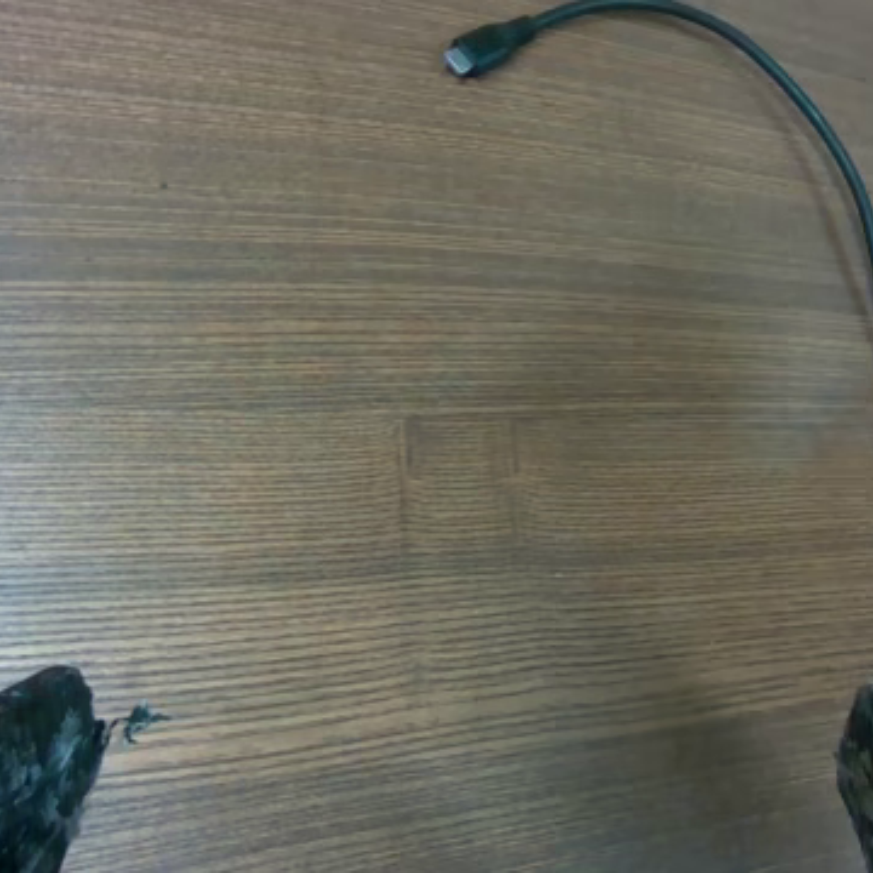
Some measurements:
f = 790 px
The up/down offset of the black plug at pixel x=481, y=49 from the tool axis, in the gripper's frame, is 7 centimetres up.
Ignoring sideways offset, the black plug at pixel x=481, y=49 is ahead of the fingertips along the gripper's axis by 27 centimetres.
